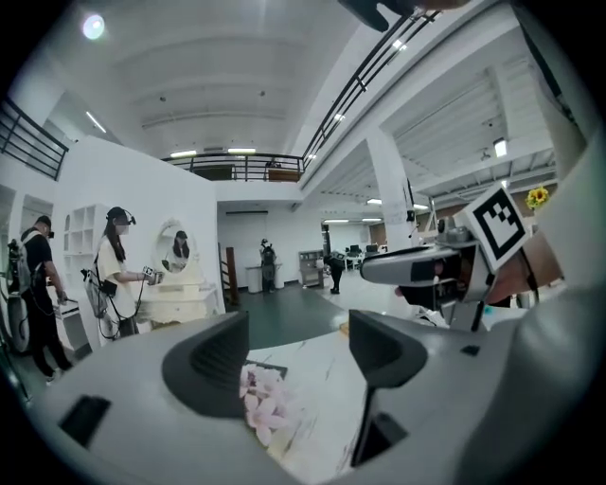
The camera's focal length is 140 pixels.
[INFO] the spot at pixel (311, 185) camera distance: 2.7 meters.
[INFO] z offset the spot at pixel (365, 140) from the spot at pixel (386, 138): 0.2 meters.
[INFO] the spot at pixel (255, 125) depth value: 3.9 meters.
